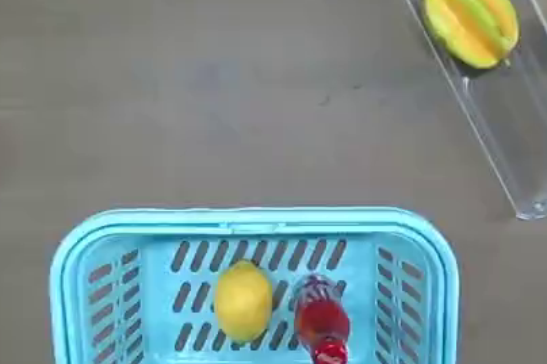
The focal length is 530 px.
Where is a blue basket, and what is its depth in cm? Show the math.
Location: (249, 222)
Opposite edges: (53, 348), (456, 348)
Size in pixels = 456 − 53 = 403 px
True size ≈ 32.4 cm
Distance = focal length × true size / size in pixels = 530 × 32.4 / 403 = 42.6 cm
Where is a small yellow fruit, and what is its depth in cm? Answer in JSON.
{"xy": [244, 299], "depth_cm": 53.8}
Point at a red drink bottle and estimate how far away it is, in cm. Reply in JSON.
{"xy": [322, 320], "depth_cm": 45.7}
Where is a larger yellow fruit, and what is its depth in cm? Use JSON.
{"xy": [471, 18], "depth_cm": 48.8}
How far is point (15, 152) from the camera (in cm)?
57.5
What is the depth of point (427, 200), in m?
0.58
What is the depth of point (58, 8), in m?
0.55
